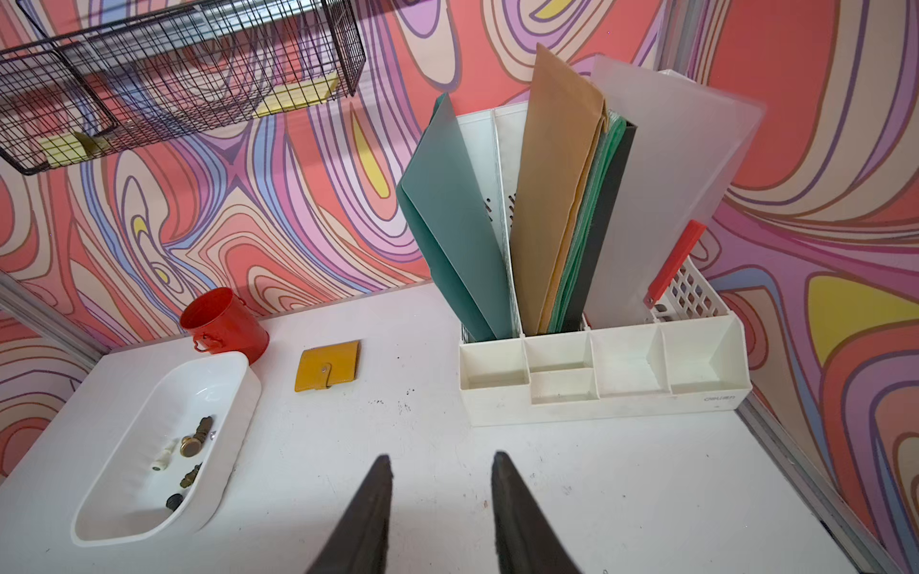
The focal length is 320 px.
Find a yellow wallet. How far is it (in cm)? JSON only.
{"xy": [327, 367], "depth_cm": 54.7}
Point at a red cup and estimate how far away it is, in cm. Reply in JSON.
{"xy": [218, 319], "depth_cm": 54.8}
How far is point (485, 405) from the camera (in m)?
0.403
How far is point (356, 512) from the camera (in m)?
0.071
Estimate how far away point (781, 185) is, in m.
0.358
